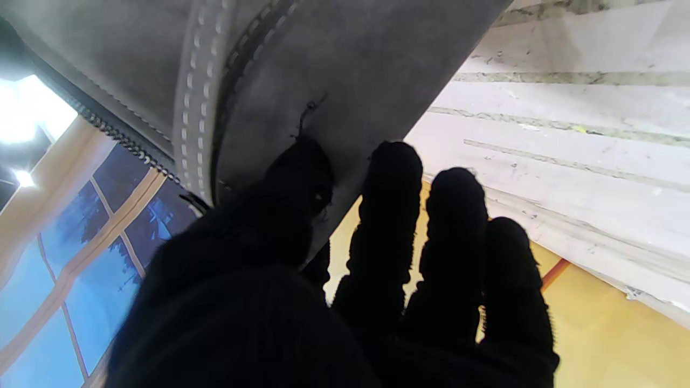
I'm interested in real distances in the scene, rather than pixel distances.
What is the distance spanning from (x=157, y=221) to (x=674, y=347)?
0.877 meters

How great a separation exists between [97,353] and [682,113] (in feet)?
2.762

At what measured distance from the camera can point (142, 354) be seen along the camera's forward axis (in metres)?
0.048

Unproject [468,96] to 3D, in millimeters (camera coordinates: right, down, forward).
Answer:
(102, -82, 240)

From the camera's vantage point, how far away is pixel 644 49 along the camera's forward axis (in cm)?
12.7

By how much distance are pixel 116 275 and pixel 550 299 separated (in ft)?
2.662

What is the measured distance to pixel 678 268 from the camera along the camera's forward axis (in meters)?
0.252

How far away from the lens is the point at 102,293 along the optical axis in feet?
2.054

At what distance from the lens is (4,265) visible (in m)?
0.814

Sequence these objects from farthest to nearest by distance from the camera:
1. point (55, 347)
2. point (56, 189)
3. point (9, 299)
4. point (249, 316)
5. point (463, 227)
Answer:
1. point (56, 189)
2. point (9, 299)
3. point (55, 347)
4. point (463, 227)
5. point (249, 316)

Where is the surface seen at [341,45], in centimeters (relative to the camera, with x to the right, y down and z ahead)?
(-0.1, -5.2, 10.1)

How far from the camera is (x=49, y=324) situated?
65.1 cm

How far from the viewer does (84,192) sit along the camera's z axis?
0.812 metres

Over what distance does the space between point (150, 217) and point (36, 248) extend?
419mm

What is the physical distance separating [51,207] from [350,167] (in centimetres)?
111.5

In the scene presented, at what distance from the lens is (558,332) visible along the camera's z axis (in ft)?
1.234

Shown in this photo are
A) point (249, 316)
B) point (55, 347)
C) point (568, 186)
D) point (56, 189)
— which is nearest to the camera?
point (249, 316)

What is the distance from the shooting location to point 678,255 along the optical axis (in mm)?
237

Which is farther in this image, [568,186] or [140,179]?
[140,179]

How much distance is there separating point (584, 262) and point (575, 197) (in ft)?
0.582

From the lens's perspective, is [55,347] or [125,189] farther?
[125,189]

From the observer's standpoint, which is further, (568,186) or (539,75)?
(568,186)

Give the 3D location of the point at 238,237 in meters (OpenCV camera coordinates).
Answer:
(-0.024, 0.009, 0.067)
